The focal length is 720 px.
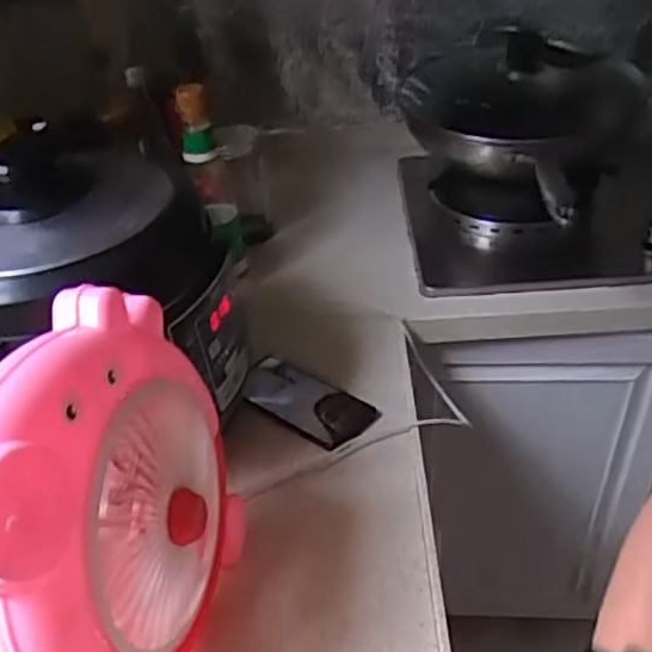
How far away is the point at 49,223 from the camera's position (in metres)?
0.591

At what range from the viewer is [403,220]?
114.3 cm

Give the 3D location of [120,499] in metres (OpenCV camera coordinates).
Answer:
(-0.130, 0.110, 0.442)

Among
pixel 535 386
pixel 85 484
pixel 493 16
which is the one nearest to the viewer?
pixel 85 484

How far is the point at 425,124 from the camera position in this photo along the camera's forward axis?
1.104 m

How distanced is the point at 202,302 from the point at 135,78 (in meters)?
0.509

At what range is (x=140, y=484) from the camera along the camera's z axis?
449mm

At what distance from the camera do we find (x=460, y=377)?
1021mm

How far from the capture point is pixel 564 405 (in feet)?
3.406

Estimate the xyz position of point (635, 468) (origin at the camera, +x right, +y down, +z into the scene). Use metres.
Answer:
(0.475, 0.221, 1.094)

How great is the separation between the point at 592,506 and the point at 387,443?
1.913 ft

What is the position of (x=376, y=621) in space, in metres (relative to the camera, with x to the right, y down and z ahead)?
(0.041, 0.239, 0.558)

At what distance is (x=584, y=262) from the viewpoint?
111.9 cm

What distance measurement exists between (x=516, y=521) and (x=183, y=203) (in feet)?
2.713

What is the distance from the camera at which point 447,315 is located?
929 mm

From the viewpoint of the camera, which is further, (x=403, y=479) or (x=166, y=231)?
(x=403, y=479)

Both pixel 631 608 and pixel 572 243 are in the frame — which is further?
pixel 572 243

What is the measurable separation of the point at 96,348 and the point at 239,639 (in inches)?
11.02

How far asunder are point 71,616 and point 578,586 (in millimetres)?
1080

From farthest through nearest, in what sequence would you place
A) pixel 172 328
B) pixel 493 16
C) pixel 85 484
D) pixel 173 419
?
1. pixel 493 16
2. pixel 172 328
3. pixel 173 419
4. pixel 85 484

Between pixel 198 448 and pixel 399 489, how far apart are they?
22.4cm

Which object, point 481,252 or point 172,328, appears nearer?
point 172,328

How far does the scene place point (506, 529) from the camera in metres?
1.192
